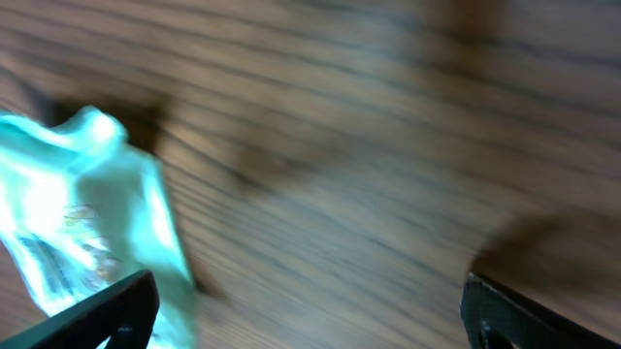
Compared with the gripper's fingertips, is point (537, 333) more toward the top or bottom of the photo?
Bottom.
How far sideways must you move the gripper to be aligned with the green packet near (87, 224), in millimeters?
78 mm left.
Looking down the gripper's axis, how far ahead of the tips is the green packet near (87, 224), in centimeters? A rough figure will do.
2 cm.
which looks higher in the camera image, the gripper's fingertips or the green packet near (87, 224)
The green packet near (87, 224).
